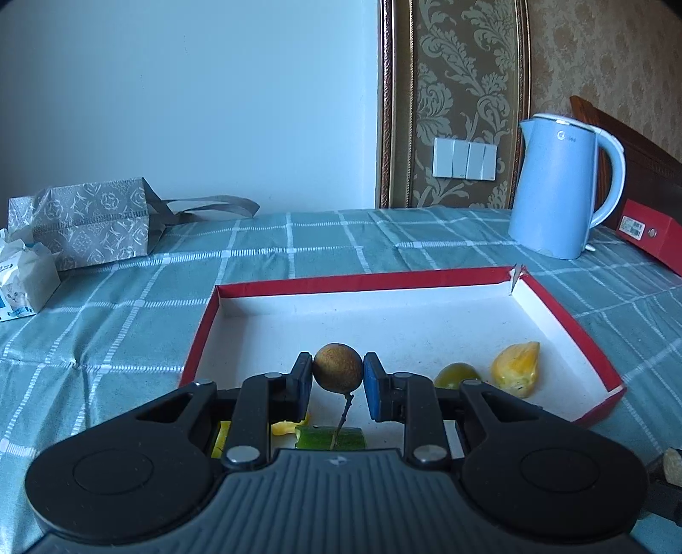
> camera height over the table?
179 millimeters
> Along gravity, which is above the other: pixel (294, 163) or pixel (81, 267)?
pixel (294, 163)
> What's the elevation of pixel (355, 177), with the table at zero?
42 millimeters
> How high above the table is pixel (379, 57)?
305 millimeters
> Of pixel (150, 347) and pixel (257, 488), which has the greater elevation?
pixel (257, 488)
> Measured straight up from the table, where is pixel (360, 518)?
122 millimeters
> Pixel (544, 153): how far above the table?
159 millimeters
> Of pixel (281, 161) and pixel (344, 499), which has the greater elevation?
pixel (344, 499)
